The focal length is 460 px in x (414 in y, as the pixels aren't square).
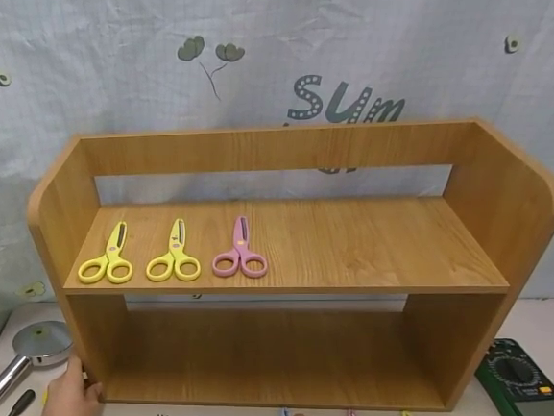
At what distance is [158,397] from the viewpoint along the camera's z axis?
0.621 metres

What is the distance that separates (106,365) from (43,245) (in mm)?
307

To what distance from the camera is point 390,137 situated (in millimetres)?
621

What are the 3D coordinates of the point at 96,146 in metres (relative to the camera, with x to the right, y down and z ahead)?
(-0.233, -0.092, 0.578)

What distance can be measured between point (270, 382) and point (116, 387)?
0.749 ft

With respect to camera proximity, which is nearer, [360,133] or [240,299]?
[360,133]

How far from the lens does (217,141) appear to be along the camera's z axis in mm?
589

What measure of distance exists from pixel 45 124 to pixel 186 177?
0.203 m

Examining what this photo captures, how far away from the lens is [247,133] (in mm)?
592

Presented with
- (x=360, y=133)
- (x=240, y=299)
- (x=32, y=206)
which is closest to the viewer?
(x=32, y=206)

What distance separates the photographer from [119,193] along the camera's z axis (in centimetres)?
65.5

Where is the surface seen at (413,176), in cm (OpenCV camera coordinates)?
(18.4, -4.5, 70.5)

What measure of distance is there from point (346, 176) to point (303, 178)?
59mm

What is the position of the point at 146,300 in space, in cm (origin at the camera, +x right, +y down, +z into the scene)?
(-23.6, 18.7, 80.6)

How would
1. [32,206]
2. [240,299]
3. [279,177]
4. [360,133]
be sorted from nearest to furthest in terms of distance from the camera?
[32,206]
[360,133]
[279,177]
[240,299]

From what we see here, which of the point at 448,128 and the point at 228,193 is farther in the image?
the point at 228,193

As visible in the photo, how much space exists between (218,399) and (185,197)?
0.329 metres

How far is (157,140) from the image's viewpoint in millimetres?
584

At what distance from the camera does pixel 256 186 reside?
0.690 metres

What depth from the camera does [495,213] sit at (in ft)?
1.871

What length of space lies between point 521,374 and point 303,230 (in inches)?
15.33

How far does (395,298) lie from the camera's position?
32.28 inches
